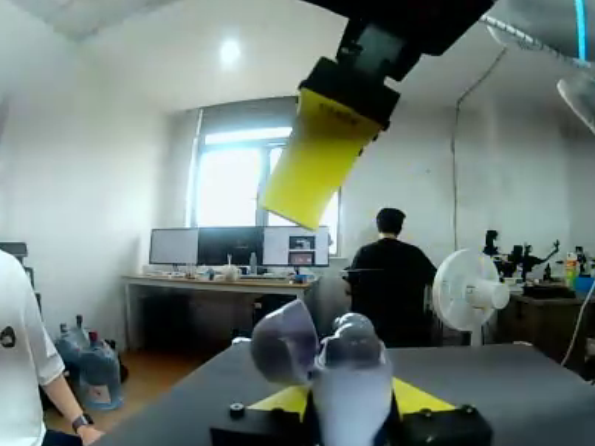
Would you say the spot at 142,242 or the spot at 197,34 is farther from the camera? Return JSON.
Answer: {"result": "spot at 142,242"}
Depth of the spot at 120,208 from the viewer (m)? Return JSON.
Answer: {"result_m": 2.58}
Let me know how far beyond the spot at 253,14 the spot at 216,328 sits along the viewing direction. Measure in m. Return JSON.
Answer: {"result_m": 1.02}
